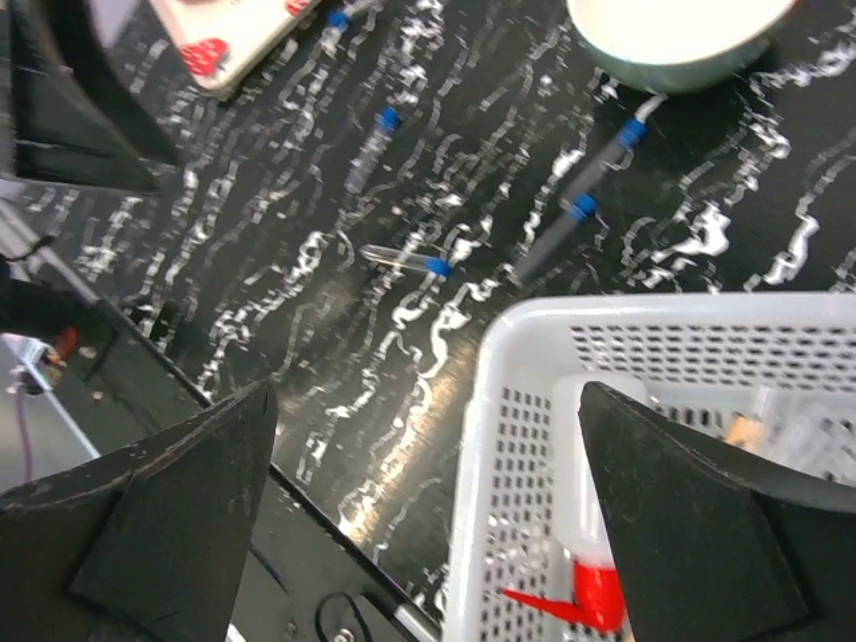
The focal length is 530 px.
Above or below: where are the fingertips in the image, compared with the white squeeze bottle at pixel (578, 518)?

above

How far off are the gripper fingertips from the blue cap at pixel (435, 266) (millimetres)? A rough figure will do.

303 mm

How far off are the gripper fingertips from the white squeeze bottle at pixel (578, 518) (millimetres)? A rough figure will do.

215 mm

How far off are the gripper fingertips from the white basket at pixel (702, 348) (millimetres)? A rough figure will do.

210 mm

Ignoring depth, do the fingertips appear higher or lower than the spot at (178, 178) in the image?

lower

